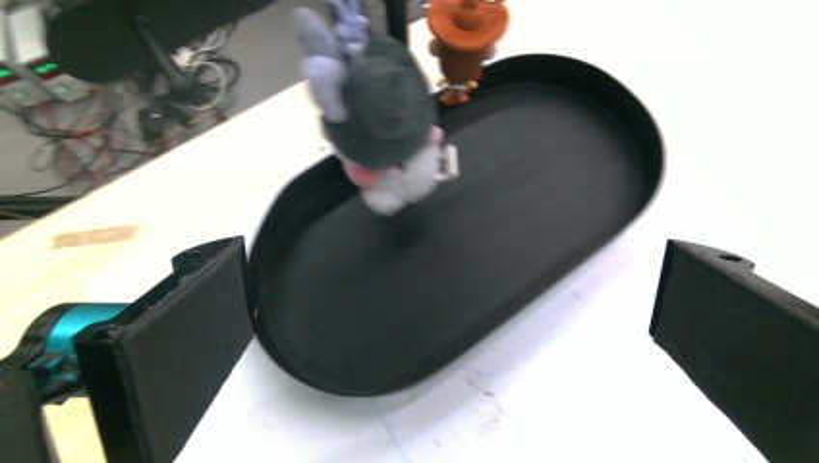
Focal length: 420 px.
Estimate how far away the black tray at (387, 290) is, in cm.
28.6
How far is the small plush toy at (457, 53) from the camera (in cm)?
22.4
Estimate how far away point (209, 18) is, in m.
0.139
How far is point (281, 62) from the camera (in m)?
1.195
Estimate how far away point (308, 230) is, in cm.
29.4
